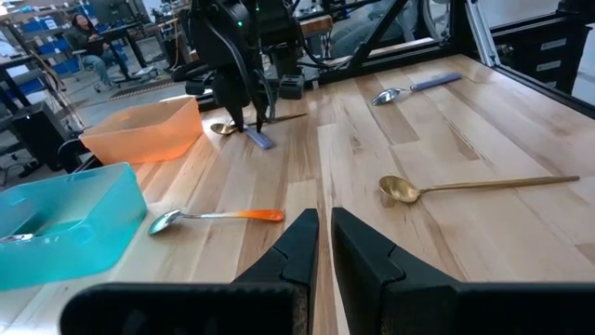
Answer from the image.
Along the gripper's pointing direction, the slim gold handle seen at [530, 181] lies ahead of the fingertips by 16.6 cm.
Relative to my fingers, the slim gold handle seen at [530, 181] is on my right.
